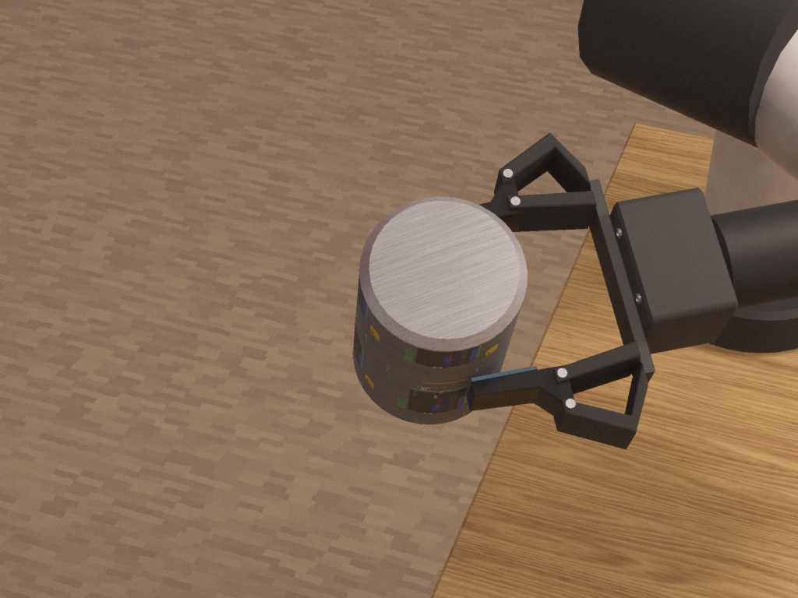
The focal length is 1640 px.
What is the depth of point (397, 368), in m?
0.742
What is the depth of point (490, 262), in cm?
72.1
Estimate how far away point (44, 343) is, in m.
2.308
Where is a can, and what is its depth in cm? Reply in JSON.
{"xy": [435, 306], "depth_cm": 71.1}
